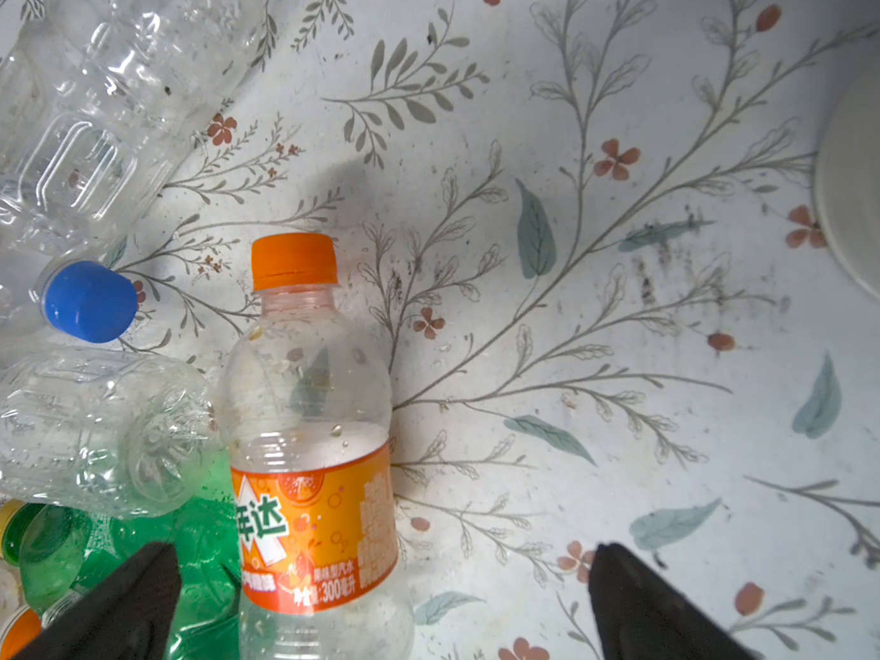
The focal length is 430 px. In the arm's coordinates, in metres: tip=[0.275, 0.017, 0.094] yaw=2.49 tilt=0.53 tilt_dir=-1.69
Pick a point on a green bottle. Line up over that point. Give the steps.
Green bottle: at (66, 547)
Going straight down, the gripper lands at: (439, 449)
Error right in the picture ≈ -0.173 m
Error up in the picture ≈ -0.050 m
Picture right, in the arm's axes = (cos(yaw), sin(yaw)) = (cos(2.49), sin(2.49)) = (-0.795, 0.606)
Picture up, in the arm's axes = (-sin(yaw), cos(yaw)) = (-0.606, -0.795)
Move = error right · picture right + error up · picture up = -0.173 · (-0.795, 0.606) + (-0.050) · (-0.606, -0.795) = (0.168, -0.065) m
Target = tip + move = (0.275, 0.017) + (0.168, -0.065) = (0.443, -0.048) m
Distance to move = √(0.168² + (-0.065)²) = 0.180 m
Lined up already (within 0.02 m)? 0.180 ≥ 0.02, so no
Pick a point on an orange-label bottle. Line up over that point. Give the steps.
Orange-label bottle: at (315, 521)
Going straight down, the gripper lands at: (439, 449)
Error right in the picture ≈ -0.030 m
Error up in the picture ≈ -0.007 m
Picture right, in the arm's axes = (cos(yaw), sin(yaw)) = (cos(2.49), sin(2.49)) = (-0.795, 0.606)
Picture up, in the arm's axes = (-sin(yaw), cos(yaw)) = (-0.606, -0.795)
Move = error right · picture right + error up · picture up = -0.030 · (-0.795, 0.606) + (-0.007) · (-0.606, -0.795) = (0.028, -0.013) m
Target = tip + move = (0.275, 0.017) + (0.028, -0.013) = (0.303, 0.004) m
Distance to move = √(0.028² + (-0.013)²) = 0.031 m
Lined up already (within 0.02 m)? 0.031 ≥ 0.02, so no
